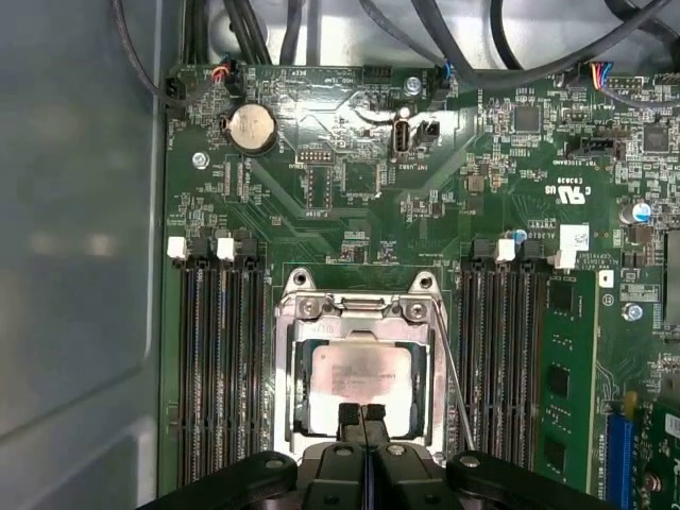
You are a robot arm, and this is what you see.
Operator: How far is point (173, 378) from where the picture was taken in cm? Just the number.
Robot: 19
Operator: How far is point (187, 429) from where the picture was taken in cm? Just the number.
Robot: 19
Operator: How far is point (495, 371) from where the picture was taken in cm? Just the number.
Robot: 18
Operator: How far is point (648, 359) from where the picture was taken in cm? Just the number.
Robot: 19
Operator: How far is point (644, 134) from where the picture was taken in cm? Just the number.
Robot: 19
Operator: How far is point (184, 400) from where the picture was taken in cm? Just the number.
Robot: 19
